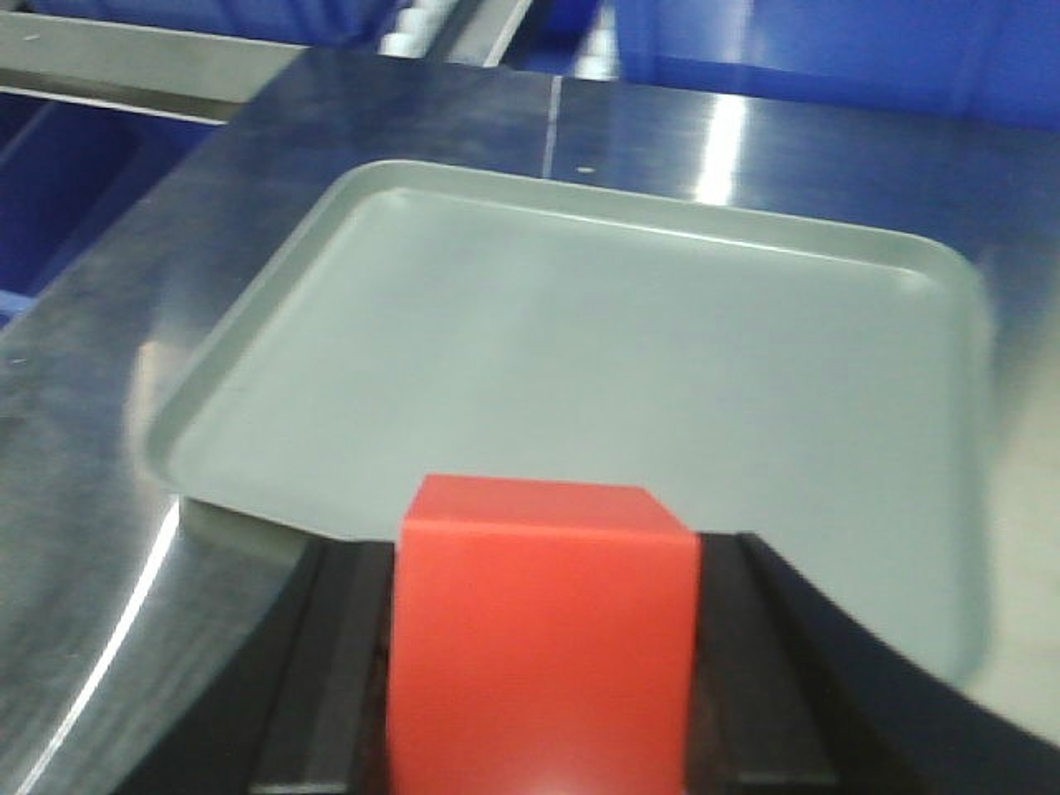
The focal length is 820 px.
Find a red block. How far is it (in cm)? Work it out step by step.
Location: (540, 640)
Edge pixels: (391, 633), (695, 648)
Apparent size = √((695 - 391)² + (648 - 633)²) = 304 px
True size ≈ 3.4 cm
Depth = focal length × true size / apparent size = 820 × 3.4 / 304 = 9.2 cm
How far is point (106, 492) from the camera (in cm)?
34.8
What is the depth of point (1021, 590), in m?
0.282
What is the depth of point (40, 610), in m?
0.316
